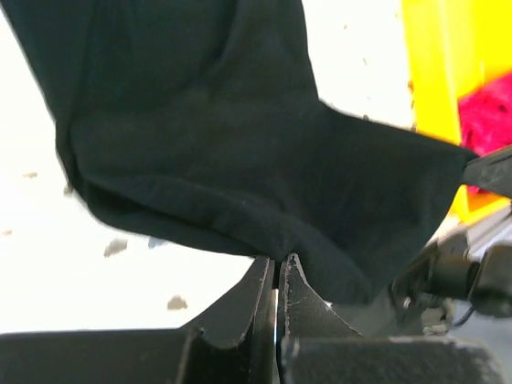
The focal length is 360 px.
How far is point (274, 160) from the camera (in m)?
0.344
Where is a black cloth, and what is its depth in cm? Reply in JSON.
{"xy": [199, 140], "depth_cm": 30.6}
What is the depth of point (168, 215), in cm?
27.2
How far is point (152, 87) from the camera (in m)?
0.284
